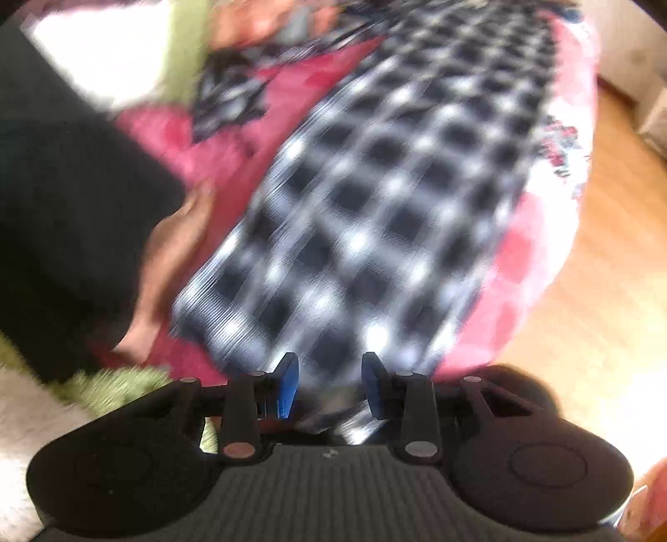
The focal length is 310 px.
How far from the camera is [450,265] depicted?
10.79 inches

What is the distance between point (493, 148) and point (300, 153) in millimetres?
217

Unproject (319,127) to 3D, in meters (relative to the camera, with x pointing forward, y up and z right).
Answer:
(0.312, 0.177, -0.017)

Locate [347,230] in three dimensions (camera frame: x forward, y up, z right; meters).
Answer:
(0.283, 0.052, 0.011)

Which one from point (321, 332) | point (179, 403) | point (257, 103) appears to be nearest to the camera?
point (179, 403)

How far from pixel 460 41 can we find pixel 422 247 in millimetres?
360

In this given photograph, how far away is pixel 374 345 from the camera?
26.1 cm

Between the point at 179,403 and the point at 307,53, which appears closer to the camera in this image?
the point at 179,403

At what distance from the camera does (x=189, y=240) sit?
304 mm

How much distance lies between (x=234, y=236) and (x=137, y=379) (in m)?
0.181

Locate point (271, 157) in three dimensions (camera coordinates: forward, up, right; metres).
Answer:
(0.323, 0.145, -0.070)

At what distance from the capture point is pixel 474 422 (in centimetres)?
6.4

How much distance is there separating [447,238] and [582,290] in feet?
1.965

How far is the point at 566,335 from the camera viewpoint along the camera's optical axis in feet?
1.886

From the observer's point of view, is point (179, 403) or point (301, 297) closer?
point (179, 403)

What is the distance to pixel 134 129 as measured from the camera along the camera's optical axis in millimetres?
371

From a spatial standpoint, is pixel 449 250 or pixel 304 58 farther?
pixel 304 58

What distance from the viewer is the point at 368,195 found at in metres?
0.290

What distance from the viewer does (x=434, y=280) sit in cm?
27.1

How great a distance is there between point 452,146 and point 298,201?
176 millimetres

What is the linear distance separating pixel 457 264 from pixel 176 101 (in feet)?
1.517

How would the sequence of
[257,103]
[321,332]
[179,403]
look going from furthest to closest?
[257,103] → [321,332] → [179,403]

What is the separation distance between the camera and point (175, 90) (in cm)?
38.6
